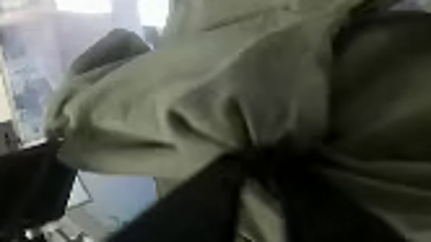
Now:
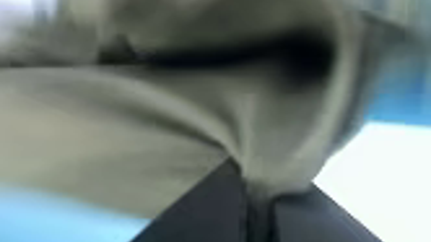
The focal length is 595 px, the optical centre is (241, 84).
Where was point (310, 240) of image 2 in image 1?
on the gripper
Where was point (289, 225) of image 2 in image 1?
on the gripper
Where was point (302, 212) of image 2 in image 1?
on the gripper
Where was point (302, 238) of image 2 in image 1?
on the gripper
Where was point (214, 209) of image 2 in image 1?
on the gripper
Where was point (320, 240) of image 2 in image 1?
on the gripper
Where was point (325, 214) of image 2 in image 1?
on the gripper
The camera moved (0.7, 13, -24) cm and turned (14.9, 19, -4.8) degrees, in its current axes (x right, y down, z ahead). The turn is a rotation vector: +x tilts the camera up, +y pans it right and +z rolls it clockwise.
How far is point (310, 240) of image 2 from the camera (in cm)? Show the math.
Match in image 1: it moves with the camera, so can't triangulate
Depth by eye ≈ 10.8 cm
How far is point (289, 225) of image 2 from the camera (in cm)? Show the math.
Match in image 1: it moves with the camera, so can't triangulate
Depth by eye ≈ 11.7 cm
